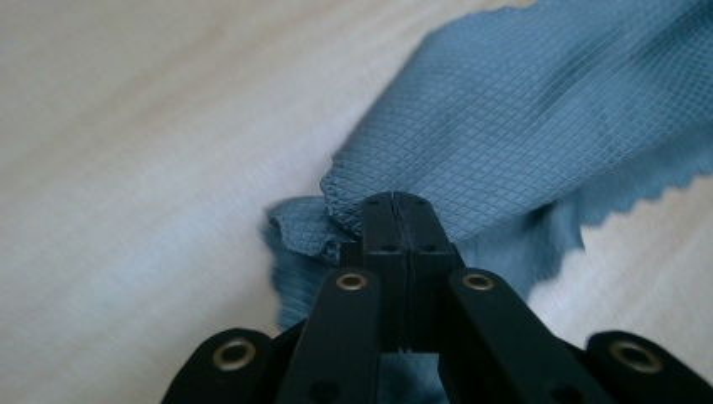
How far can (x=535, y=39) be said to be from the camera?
0.457ft

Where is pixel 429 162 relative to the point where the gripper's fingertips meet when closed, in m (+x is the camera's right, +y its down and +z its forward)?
(0.013, -0.019, 0.004)

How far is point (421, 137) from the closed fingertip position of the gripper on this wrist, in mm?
29

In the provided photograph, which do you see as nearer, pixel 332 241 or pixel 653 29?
pixel 332 241

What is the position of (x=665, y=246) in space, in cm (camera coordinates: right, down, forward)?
(11.1, 1.6, 12.9)

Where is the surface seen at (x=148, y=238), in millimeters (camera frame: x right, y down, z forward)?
(-68, 12, 120)

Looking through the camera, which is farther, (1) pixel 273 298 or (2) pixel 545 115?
(2) pixel 545 115

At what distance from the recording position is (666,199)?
0.425 feet

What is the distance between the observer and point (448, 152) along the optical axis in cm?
11.8

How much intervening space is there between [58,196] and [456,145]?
13.5 centimetres

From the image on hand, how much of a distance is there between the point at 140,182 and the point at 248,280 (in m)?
0.052

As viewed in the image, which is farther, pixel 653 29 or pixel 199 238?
pixel 653 29

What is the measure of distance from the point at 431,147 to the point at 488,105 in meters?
0.026

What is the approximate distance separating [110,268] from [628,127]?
183 mm

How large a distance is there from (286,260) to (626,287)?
0.114 metres

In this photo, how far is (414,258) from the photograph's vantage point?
0.078 m

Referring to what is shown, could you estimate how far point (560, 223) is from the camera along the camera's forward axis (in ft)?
0.383

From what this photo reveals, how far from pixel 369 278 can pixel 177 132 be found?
99mm

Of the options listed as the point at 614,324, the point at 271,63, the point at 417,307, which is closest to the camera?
the point at 417,307

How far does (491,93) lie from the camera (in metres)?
0.125

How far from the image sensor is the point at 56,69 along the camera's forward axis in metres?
0.139

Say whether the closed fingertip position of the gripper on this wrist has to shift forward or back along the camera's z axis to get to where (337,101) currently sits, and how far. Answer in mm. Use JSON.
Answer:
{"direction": "forward", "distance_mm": 28}

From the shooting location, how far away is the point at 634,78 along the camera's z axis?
0.143 m

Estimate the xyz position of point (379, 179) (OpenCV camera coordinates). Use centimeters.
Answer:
(0.7, -0.7, 11.0)

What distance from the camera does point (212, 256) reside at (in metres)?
0.118

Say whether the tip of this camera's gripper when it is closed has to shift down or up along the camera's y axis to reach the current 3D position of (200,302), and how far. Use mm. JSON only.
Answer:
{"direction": "down", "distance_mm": 25}

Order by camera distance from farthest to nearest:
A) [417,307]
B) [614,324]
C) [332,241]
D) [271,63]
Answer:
[271,63]
[614,324]
[332,241]
[417,307]
